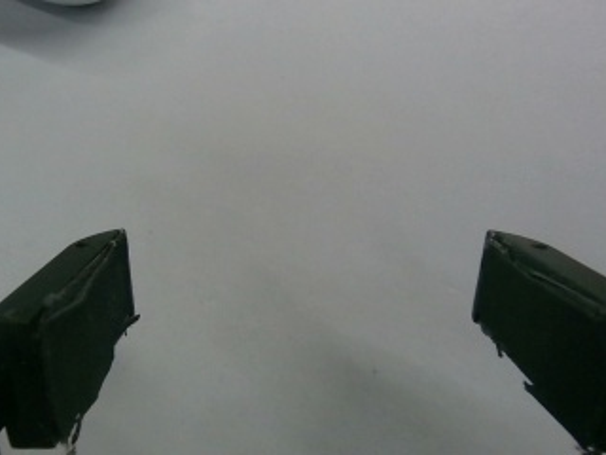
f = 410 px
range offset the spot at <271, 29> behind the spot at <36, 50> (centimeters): 3.6
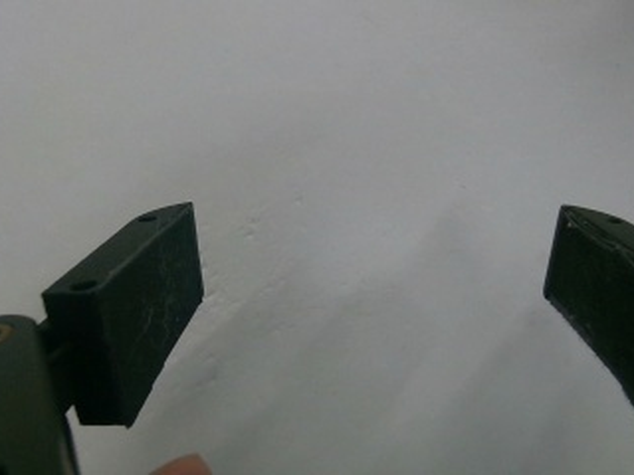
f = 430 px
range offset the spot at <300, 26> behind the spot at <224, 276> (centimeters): 4.3
